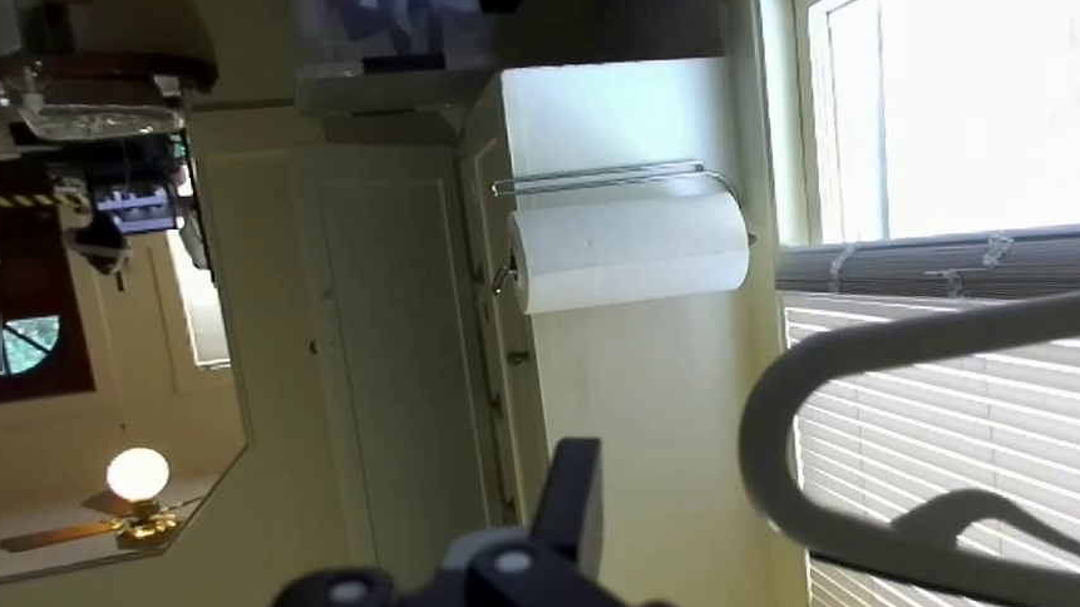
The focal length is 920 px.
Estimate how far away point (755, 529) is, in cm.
139.6
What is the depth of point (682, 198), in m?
1.212
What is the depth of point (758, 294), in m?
1.296
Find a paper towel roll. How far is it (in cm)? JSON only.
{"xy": [606, 253], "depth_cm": 114.7}
